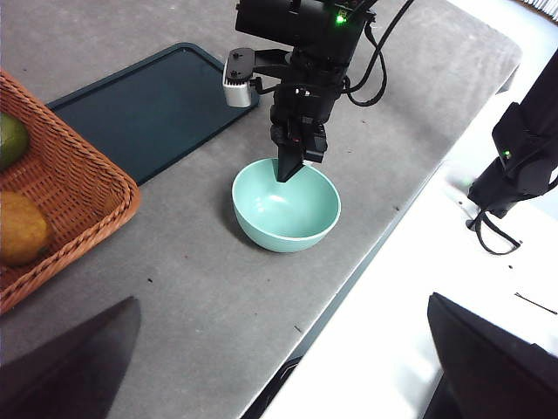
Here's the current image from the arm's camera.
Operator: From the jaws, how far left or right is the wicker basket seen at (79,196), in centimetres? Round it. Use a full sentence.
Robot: The arm's lateral step to align the jaws with the wicker basket seen at (79,196) is 22 cm left.
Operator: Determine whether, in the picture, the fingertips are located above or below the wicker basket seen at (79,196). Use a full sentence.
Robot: The fingertips appear below the wicker basket seen at (79,196) in the picture.
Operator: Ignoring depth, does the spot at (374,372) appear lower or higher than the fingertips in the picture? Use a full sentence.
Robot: In the picture, the spot at (374,372) appears lower than the fingertips.
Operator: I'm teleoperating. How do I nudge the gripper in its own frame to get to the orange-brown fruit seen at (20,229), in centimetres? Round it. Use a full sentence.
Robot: The TCP reaches the orange-brown fruit seen at (20,229) after a tool-frame translation of 23 cm left, 7 cm down and 21 cm forward.
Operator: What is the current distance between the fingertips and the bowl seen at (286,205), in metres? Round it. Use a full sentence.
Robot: The straight-line distance between the gripper tips and the bowl seen at (286,205) is 0.36 m.
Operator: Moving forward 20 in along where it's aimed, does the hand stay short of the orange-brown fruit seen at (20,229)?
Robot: no
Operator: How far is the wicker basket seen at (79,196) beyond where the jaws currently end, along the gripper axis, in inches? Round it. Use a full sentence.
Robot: Measured along the approach axis, the fingertips are short of the wicker basket seen at (79,196) by 12 in.
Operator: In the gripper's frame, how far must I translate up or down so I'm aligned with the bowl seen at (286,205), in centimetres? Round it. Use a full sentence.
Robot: The up/down move of the end effector in its own frame that lines it up with the bowl seen at (286,205) is 9 cm down.
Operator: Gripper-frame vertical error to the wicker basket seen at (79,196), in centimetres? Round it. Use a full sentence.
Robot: For the arm to point straight at the wicker basket seen at (79,196), its up/down shift in the end effector's frame is 6 cm down.
